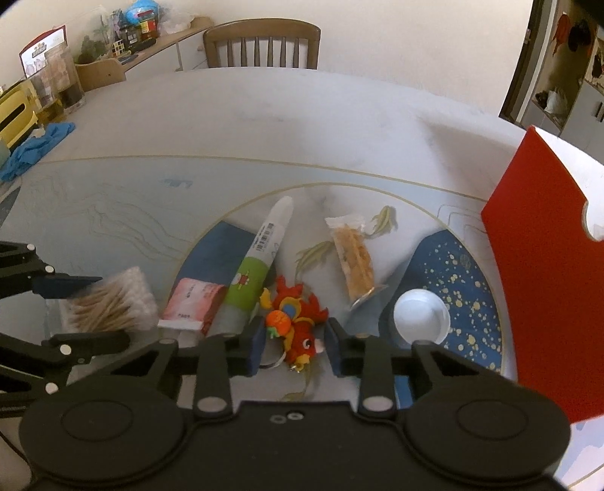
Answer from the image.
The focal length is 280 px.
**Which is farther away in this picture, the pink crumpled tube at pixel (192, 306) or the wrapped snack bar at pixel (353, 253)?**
The wrapped snack bar is the more distant one.

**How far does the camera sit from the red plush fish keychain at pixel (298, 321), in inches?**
About 5.9 inches from the camera.

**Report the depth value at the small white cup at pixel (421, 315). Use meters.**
Roughly 0.160 meters from the viewpoint.

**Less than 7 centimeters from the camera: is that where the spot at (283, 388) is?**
no

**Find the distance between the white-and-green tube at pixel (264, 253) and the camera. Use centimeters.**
Depth: 17.9 centimeters.

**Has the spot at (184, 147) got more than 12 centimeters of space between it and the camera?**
yes

